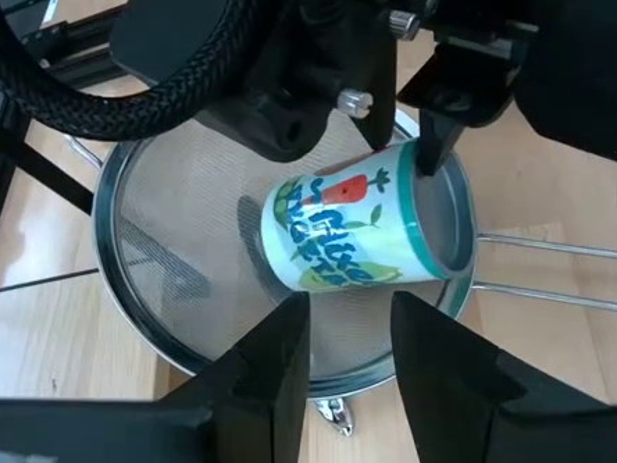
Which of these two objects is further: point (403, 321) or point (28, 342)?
point (28, 342)

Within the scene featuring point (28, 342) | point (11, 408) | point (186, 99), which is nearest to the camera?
point (11, 408)

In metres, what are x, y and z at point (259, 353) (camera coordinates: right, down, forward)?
(-0.008, 0.020, 0.073)

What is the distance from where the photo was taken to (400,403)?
22.1cm

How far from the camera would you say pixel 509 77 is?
12.6 cm

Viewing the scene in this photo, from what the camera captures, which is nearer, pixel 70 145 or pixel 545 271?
pixel 545 271

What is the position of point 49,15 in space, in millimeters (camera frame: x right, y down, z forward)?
(-272, -226, 466)

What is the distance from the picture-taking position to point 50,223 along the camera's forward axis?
0.359 metres

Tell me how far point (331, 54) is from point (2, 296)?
28.5 cm

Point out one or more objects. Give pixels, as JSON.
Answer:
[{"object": "wire strainer", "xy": [149, 266]}]

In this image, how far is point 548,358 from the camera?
0.208 metres

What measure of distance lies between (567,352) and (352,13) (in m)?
0.189

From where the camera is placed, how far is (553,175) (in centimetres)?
24.0

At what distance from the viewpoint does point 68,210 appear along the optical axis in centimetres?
35.7

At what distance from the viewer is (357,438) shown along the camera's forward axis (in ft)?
0.728

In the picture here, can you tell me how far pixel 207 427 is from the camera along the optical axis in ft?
0.116

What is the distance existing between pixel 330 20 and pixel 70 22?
0.459m

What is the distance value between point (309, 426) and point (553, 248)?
0.504 feet
